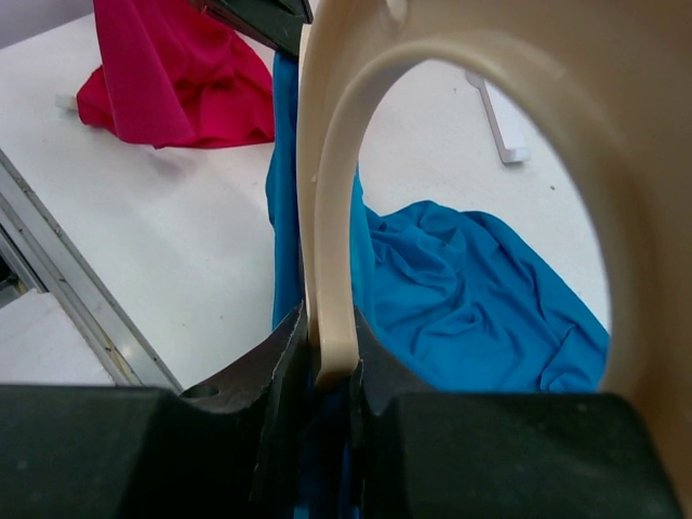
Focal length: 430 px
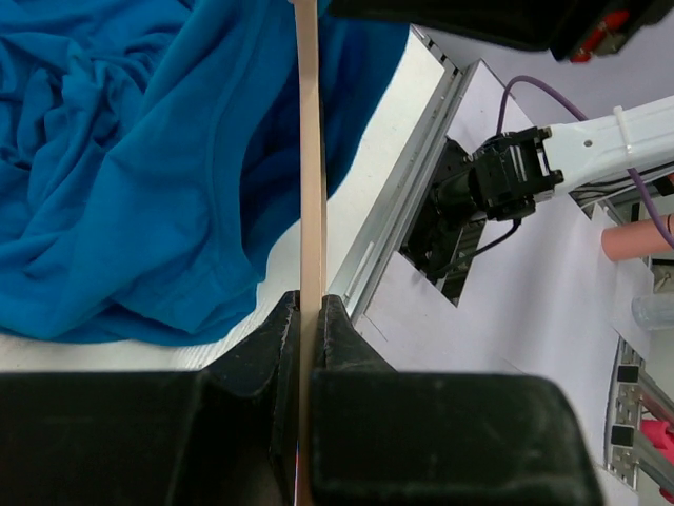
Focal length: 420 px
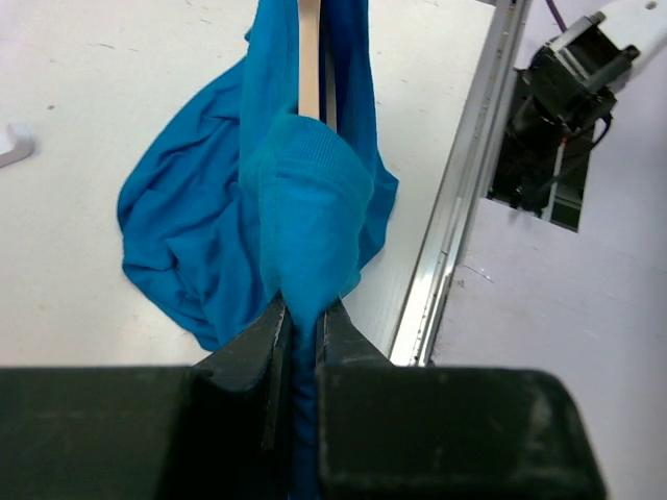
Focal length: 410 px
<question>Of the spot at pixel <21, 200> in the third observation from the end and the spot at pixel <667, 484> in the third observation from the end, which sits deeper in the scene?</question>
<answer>The spot at pixel <21, 200> in the third observation from the end.</answer>
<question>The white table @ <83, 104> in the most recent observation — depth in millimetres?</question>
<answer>502 millimetres.</answer>
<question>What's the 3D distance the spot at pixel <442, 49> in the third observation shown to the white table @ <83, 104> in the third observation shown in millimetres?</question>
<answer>474 millimetres.</answer>
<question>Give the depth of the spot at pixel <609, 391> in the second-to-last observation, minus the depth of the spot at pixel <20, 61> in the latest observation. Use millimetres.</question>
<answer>165 millimetres.</answer>
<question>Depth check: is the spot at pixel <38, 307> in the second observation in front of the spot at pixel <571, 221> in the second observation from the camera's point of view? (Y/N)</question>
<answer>Y.</answer>
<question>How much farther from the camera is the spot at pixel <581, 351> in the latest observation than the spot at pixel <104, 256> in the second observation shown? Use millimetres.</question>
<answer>190 millimetres.</answer>
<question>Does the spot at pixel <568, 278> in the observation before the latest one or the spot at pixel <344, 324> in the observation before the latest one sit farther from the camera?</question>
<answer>The spot at pixel <568, 278> in the observation before the latest one.</answer>
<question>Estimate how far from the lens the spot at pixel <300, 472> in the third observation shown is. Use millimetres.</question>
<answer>109 millimetres.</answer>
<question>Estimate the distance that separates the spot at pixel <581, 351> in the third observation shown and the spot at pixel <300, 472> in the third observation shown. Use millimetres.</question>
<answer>428 millimetres.</answer>
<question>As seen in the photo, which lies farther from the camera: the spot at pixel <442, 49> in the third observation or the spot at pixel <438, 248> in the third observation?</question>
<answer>The spot at pixel <442, 49> in the third observation.</answer>
